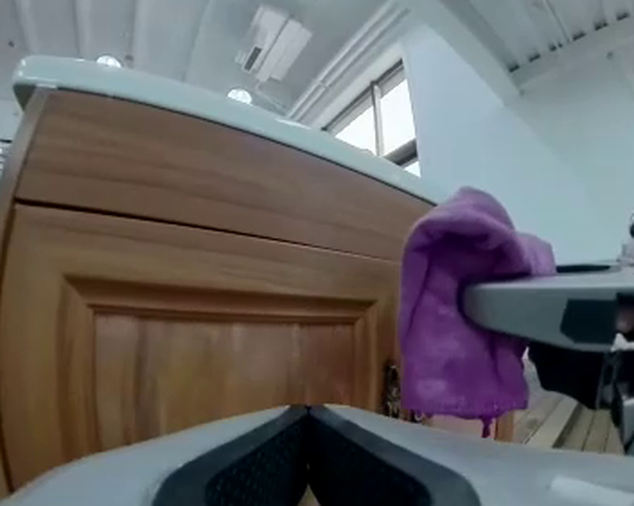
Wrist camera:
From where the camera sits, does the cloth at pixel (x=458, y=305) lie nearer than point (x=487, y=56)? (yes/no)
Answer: Yes.
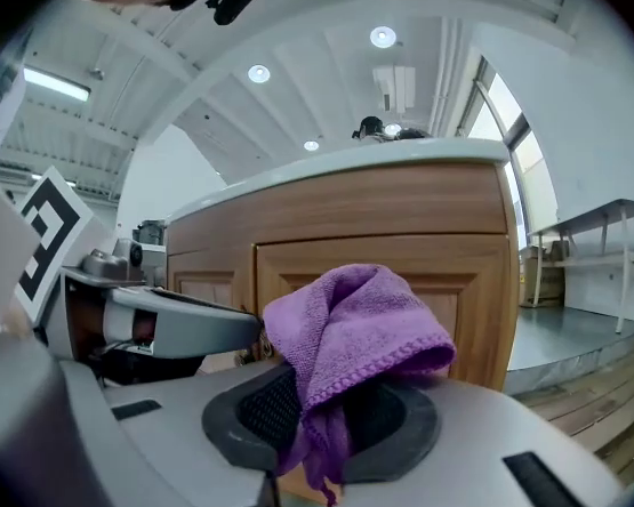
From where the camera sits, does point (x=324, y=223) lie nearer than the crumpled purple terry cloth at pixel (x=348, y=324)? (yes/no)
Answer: No.
